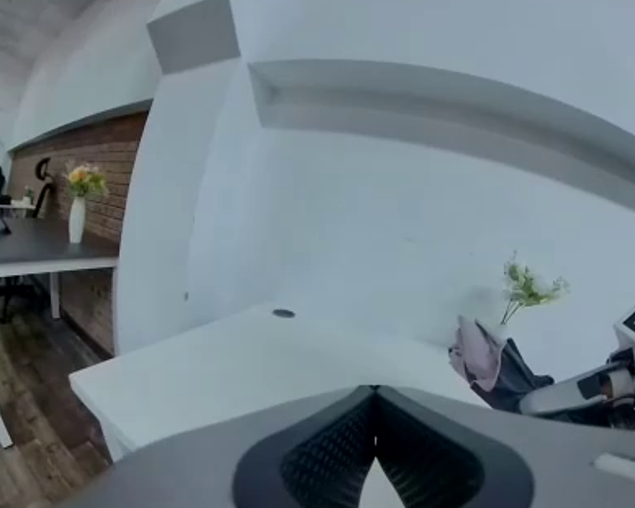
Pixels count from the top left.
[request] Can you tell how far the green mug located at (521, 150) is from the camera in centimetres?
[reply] This photo doesn't show any green mug.
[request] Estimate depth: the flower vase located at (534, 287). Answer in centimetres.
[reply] Looks like 37.4cm.
